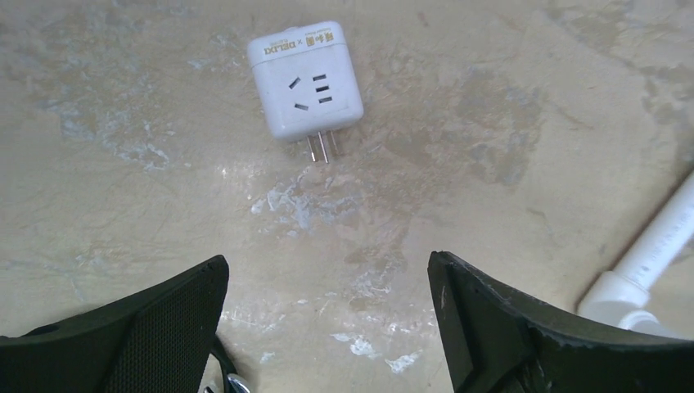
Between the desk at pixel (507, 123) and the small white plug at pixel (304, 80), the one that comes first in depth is the small white plug.
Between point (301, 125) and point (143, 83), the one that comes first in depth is point (301, 125).
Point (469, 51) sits 10.4 in from the camera.
